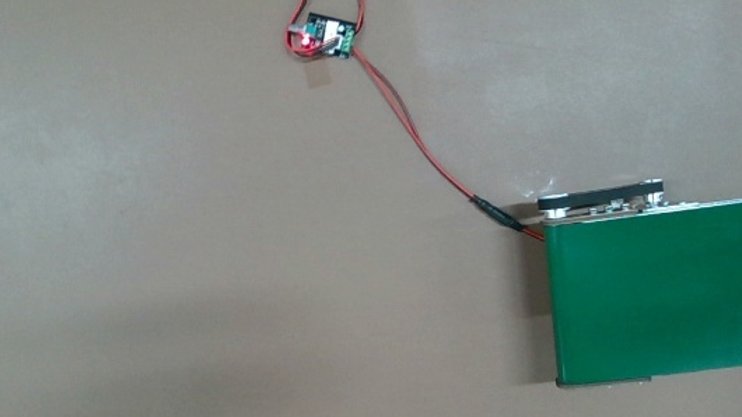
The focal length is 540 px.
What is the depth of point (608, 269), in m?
0.483
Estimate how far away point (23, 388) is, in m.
0.603
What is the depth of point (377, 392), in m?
0.580
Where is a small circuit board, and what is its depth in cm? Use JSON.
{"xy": [324, 30], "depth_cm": 53.2}
